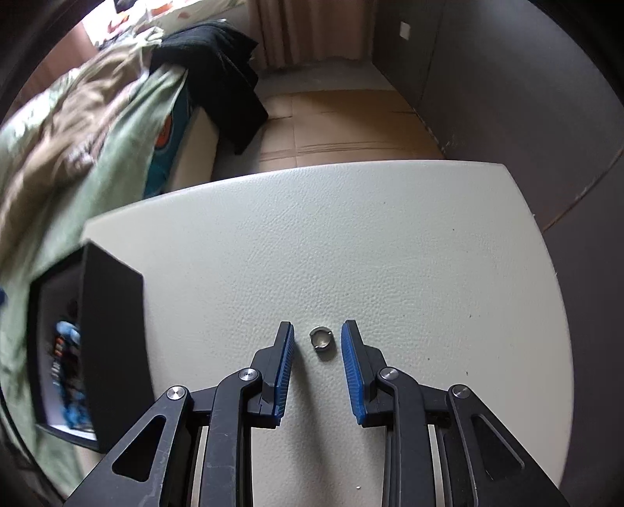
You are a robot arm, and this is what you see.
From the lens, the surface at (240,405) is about 0.061 meters away.
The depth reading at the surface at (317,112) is 0.868 meters.
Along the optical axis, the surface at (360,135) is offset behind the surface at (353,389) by 0.718 meters.
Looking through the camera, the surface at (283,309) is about 0.132 meters away.
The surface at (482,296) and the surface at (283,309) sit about 0.124 meters from each other.
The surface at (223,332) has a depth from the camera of 0.128 meters.
